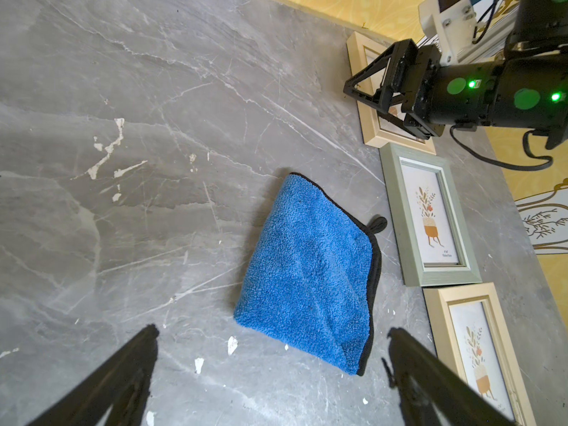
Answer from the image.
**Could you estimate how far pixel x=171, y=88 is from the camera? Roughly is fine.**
Around 242 mm.

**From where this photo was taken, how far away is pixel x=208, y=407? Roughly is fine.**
It's 191 mm away.

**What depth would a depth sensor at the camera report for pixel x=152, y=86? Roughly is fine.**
233 mm, roughly.

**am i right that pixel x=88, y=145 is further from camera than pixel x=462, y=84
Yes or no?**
No

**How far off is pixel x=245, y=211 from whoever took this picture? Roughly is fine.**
Maybe 249 mm.

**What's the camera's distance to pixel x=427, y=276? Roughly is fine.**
326 mm from the camera.

